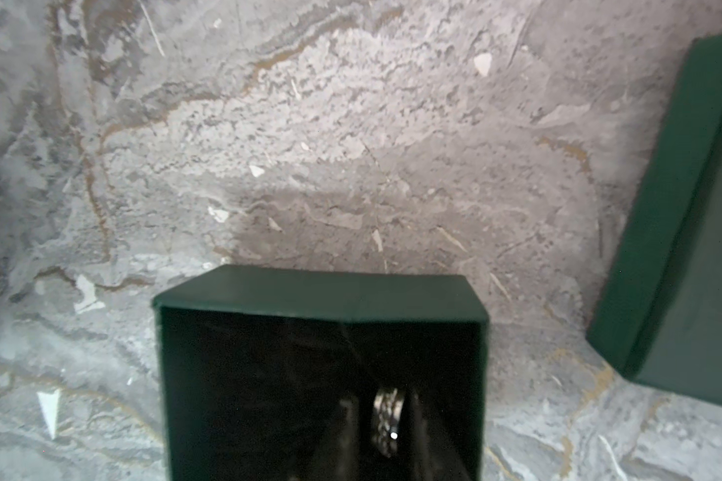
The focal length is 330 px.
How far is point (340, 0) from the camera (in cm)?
10.2
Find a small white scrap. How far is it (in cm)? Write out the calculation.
Position in the image: (49, 399)
Endpoints: (48, 393), (55, 438)
Apparent size = √((55 - 48)² + (438 - 393)²) = 46 px
True size ≈ 1.8 cm
Distance = focal length × true size / apparent size = 330 × 1.8 / 46 = 12.9 cm
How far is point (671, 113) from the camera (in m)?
0.093
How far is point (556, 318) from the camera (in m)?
0.108
